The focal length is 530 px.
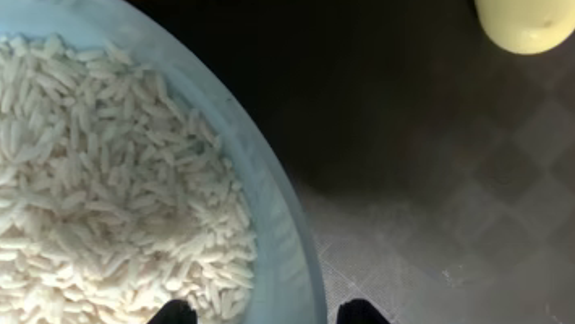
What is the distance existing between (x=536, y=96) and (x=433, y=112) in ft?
0.075

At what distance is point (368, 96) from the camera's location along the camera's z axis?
0.117 meters

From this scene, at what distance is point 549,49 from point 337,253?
0.215 ft

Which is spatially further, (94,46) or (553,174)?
(553,174)

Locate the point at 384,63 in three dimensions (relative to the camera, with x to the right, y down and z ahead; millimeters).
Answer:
(21, -21, 115)

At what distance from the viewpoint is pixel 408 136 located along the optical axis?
4.72 inches

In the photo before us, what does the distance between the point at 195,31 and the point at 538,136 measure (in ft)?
0.263

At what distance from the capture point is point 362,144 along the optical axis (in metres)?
0.120

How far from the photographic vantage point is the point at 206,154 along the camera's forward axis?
4.39 inches

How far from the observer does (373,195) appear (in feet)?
0.404

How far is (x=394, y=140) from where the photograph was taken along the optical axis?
4.72 inches

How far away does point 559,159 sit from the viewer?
122 mm

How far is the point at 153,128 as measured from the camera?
11.0 centimetres

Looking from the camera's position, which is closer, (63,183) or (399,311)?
(63,183)

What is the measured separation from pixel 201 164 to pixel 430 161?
0.051 meters

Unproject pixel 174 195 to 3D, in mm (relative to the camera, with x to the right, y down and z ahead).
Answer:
(-24, 7, 112)

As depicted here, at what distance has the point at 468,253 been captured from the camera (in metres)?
0.127

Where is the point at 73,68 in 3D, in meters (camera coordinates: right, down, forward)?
(-0.044, -0.019, 0.106)

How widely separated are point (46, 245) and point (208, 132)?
1.68 inches

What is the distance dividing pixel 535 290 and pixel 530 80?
0.167 feet
